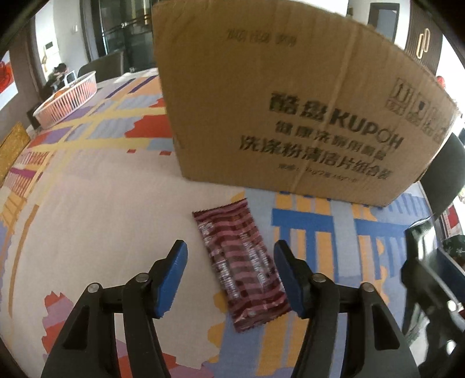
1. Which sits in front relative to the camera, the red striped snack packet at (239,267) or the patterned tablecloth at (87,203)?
the red striped snack packet
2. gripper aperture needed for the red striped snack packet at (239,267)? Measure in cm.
approx. 4.1 centimetres
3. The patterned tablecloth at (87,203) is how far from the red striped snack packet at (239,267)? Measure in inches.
approx. 6.8 inches
